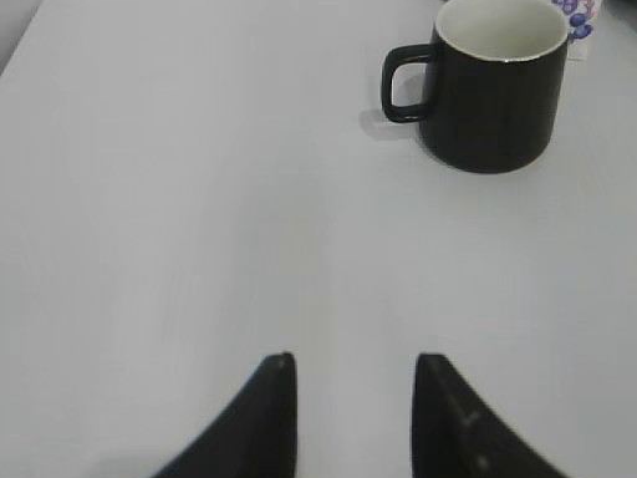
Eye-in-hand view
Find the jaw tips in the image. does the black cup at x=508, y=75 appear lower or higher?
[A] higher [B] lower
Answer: [A]
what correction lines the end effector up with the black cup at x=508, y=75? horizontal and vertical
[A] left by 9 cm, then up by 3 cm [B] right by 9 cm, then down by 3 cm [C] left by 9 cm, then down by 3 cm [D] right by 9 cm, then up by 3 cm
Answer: [D]
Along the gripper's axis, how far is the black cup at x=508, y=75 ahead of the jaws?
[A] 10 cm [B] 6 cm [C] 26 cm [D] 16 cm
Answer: [C]
